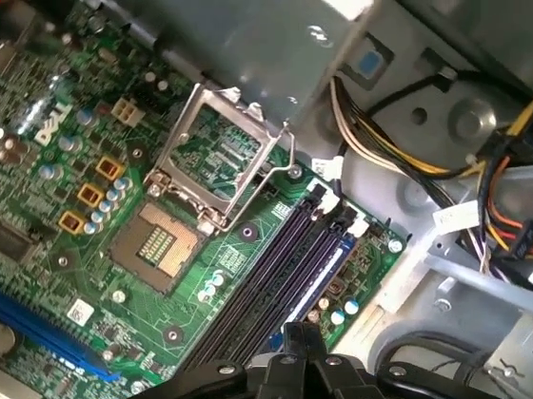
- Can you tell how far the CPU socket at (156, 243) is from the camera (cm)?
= 21.2
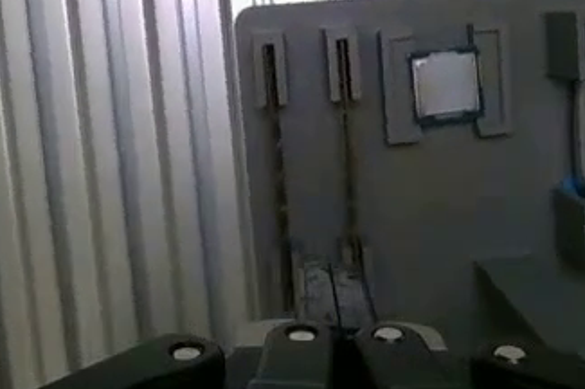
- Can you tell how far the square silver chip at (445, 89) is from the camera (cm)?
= 35.8
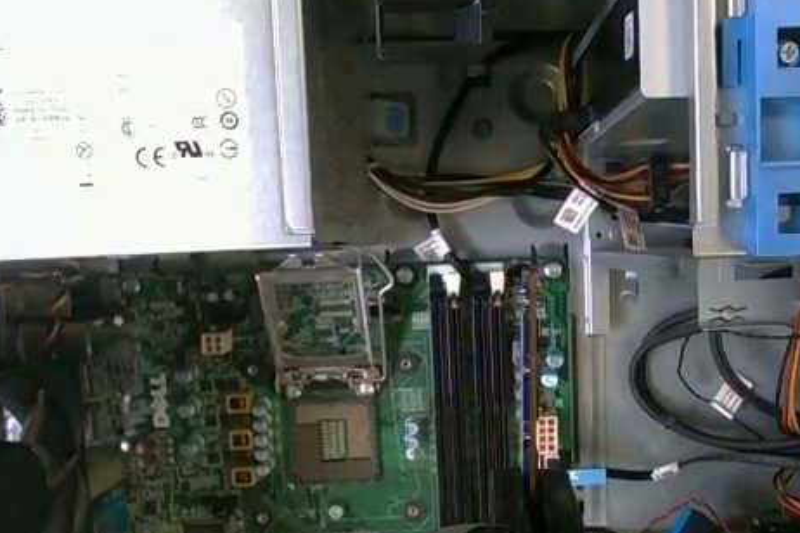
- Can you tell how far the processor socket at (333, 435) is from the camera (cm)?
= 33.6
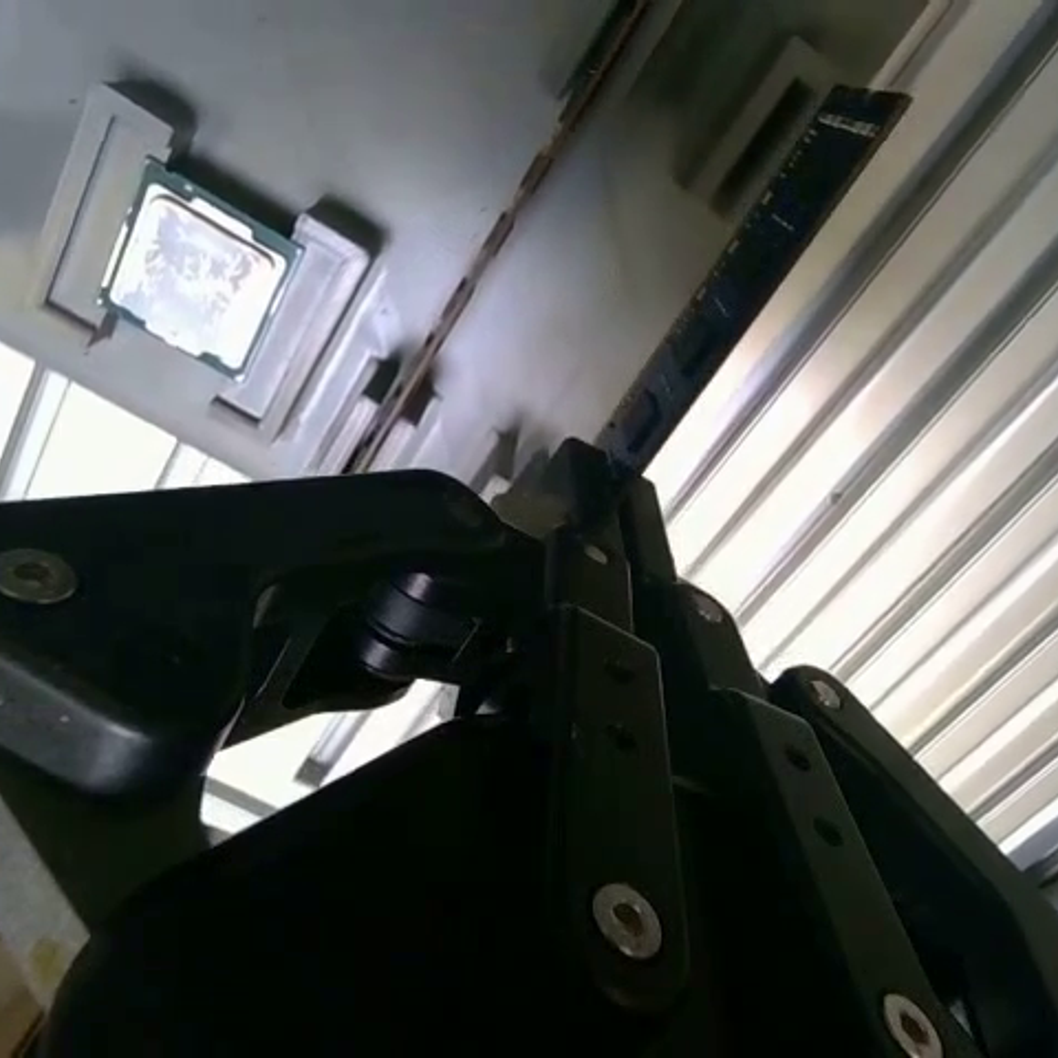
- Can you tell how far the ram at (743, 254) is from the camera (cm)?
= 14.4
